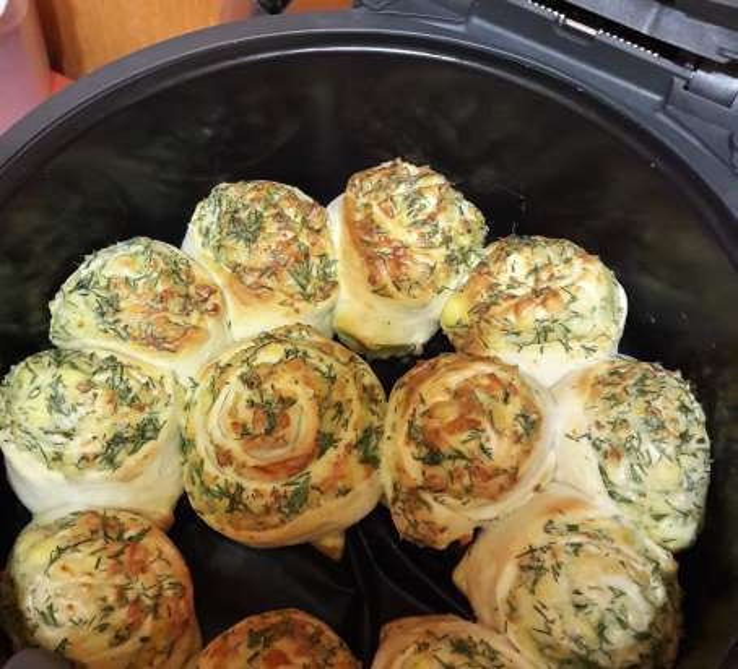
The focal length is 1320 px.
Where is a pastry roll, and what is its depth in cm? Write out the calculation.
Pixel: (285, 440)
Edges: (267, 546), (304, 325)
Span in pixels = sqrt((304 - 267)**2 + (546 - 325)**2) = 224 px
Real span ~ 6.8 cm
Depth = focal length * real span / span in pixels = 1320 * 6.8 / 224 = 40.1 cm
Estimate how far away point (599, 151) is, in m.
0.404
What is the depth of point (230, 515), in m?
0.398
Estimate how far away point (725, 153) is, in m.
0.383
